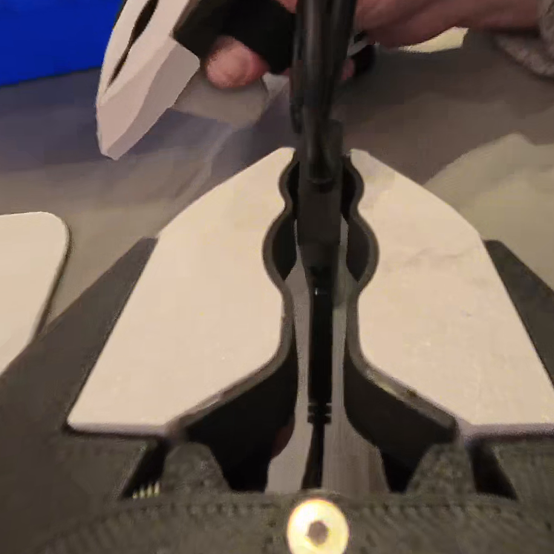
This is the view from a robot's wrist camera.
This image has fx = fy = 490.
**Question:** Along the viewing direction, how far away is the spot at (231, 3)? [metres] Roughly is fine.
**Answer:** 0.17 metres

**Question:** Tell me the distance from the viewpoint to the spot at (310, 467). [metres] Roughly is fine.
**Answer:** 0.18 metres

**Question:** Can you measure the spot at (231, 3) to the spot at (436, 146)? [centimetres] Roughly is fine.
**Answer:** 12 centimetres

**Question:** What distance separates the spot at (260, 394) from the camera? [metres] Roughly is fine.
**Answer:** 0.07 metres

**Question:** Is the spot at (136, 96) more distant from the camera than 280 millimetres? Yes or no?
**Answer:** no

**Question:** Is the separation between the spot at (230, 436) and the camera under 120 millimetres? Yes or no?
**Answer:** yes

